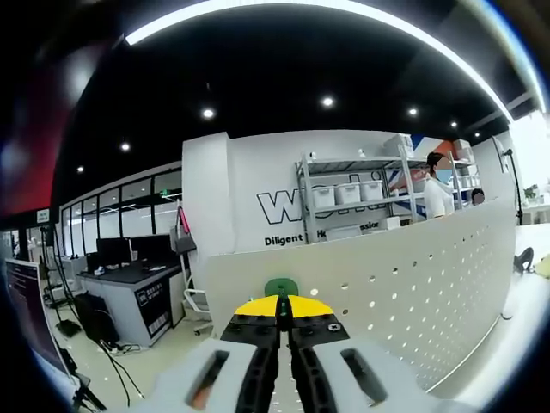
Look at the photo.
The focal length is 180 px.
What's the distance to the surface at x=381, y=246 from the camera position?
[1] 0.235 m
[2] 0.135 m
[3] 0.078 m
2
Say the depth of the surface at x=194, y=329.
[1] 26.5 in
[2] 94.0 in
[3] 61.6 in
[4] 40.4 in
3
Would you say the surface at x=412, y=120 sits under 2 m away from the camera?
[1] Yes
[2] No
2
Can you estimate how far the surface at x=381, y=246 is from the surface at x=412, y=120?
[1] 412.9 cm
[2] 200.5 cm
1
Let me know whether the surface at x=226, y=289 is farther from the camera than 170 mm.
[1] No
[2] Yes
1
